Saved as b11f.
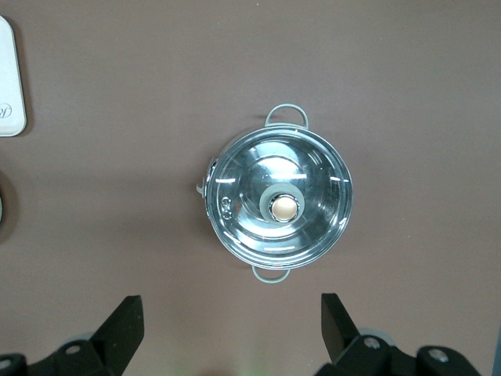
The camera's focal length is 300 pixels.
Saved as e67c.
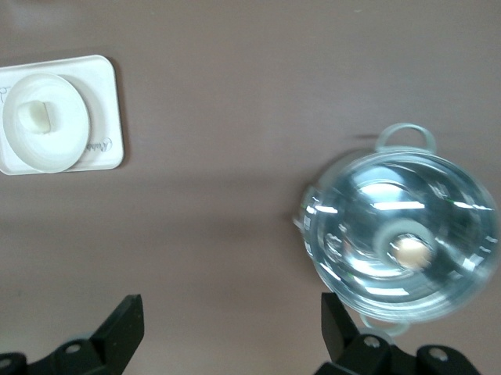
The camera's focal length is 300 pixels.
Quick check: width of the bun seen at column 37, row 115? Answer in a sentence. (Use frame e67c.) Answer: The real width of the bun seen at column 37, row 115 is roughly 2.1in.
